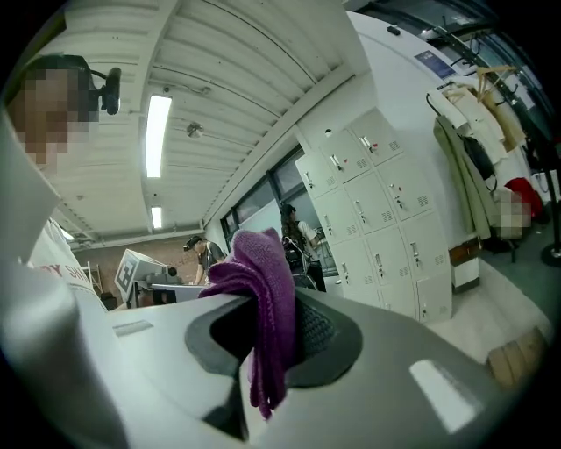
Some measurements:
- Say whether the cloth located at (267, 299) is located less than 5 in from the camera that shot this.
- Yep
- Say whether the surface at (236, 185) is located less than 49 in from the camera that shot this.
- Nope
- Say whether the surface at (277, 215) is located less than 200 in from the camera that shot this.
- Yep
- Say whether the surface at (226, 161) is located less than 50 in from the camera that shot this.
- Nope
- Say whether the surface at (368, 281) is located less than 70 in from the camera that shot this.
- Yep
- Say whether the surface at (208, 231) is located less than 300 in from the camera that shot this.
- Yep
